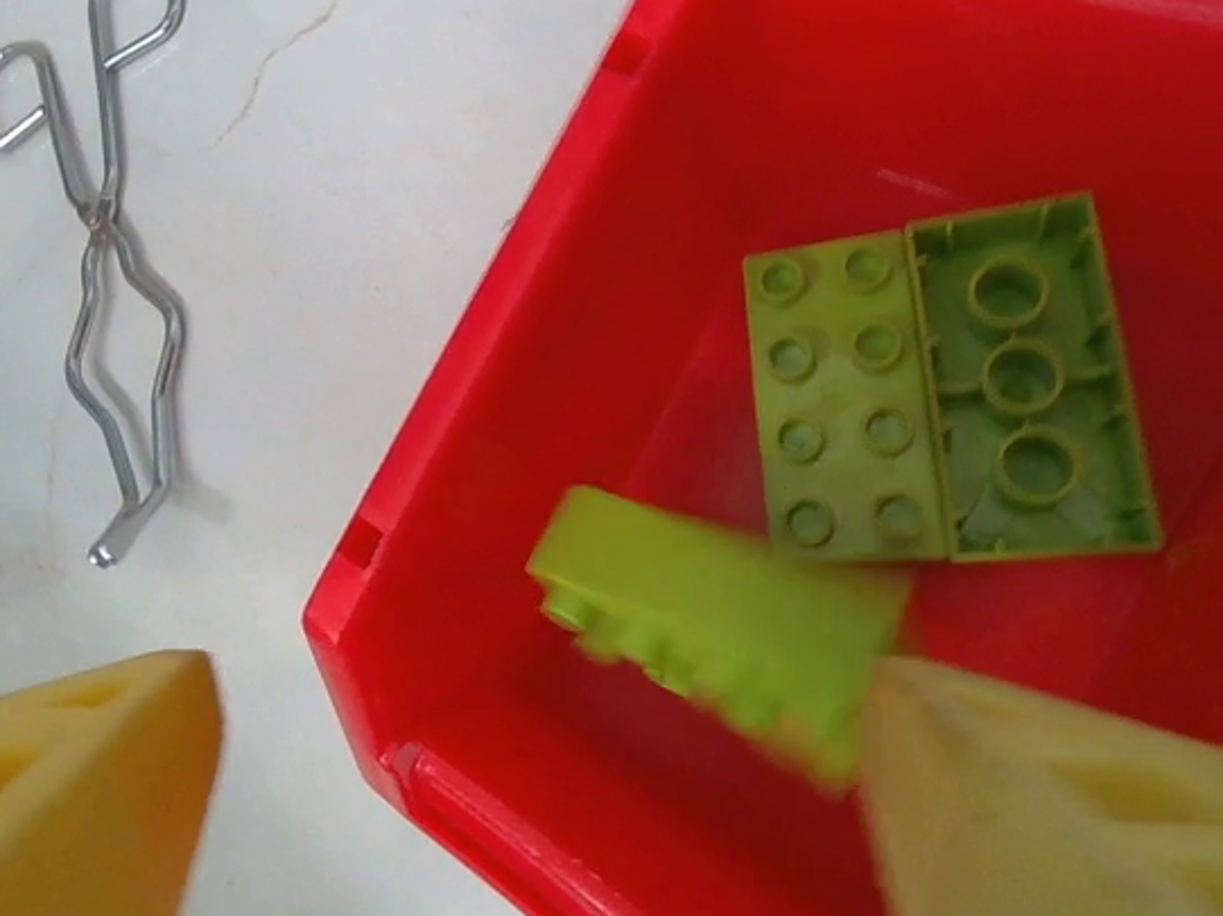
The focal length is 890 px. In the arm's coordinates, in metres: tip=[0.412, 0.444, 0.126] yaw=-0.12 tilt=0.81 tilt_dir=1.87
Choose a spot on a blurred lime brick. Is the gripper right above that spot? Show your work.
Blurred lime brick: at (726, 629)
Going straight down, the gripper lands at: (694, 666)
Gap right in the image ~ 0.006 m
Gap up in the image ~ 0.006 m
Image right, in the arm's axes = (cos(yaw), sin(yaw)) = (cos(-0.12), sin(-0.12)) = (0.993, -0.120)
Image up, in the arm's axes = (-sin(yaw), cos(yaw)) = (0.120, 0.993)
Move = gap right * image right + gap up * image up = 0.006 * (0.993, -0.120) + 0.006 * (0.120, 0.993) = (0.007, 0.005) m
Target = tip + move = (0.412, 0.444) + (0.007, 0.005) = (0.419, 0.449) m
Length of the move = sqrt(0.007**2 + 0.005**2) = 0.009 m
Lined up (within 0.02 m)? 0.009 < 0.02, so yes
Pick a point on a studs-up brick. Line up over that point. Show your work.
Studs-up brick: at (844, 392)
Going straight down, the gripper lands at: (694, 666)
Gap right in the image ~ 0.027 m
Gap up in the image ~ 0.051 m
Image right, in the arm's axes = (cos(yaw), sin(yaw)) = (cos(-0.12), sin(-0.12)) = (0.993, -0.120)
Image up, in the arm's axes = (-sin(yaw), cos(yaw)) = (0.120, 0.993)
Move = gap right * image right + gap up * image up = 0.027 * (0.993, -0.120) + 0.051 * (0.120, 0.993) = (0.033, 0.047) m
Target = tip + move = (0.412, 0.444) + (0.033, 0.047) = (0.445, 0.491) m
Length of the move = sqrt(0.033**2 + 0.047**2) = 0.057 m
Lined up before moving (within 0.02 m)? 0.057 >= 0.02, so no
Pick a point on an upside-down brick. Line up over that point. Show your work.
Upside-down brick: at (1034, 381)
Going straight down, the gripper lands at: (694, 666)
Gap right in the image ~ 0.060 m
Gap up in the image ~ 0.050 m
Image right, in the arm's axes = (cos(yaw), sin(yaw)) = (cos(-0.12), sin(-0.12)) = (0.993, -0.120)
Image up, in the arm's axes = (-sin(yaw), cos(yaw)) = (0.120, 0.993)
Move = gap right * image right + gap up * image up = 0.060 * (0.993, -0.120) + 0.050 * (0.120, 0.993) = (0.066, 0.042) m
Target = tip + move = (0.412, 0.444) + (0.066, 0.042) = (0.478, 0.486) m
Length of the move = sqrt(0.066**2 + 0.042**2) = 0.078 m
Lined up before moving (within 0.02 m)? 0.078 >= 0.02, so no
